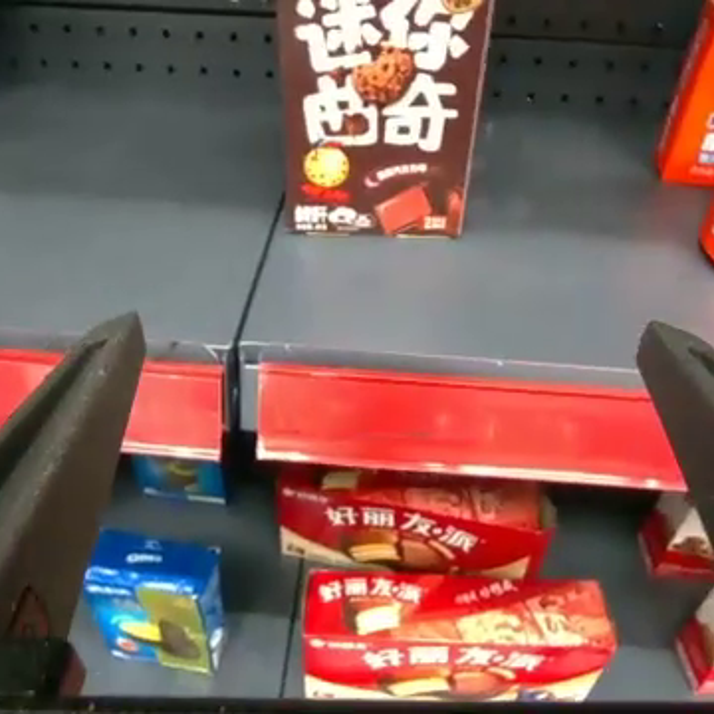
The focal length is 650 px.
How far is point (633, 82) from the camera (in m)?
0.432
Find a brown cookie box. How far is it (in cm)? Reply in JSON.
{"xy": [383, 110], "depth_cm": 27.9}
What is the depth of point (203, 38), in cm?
43.7
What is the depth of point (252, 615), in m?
0.581
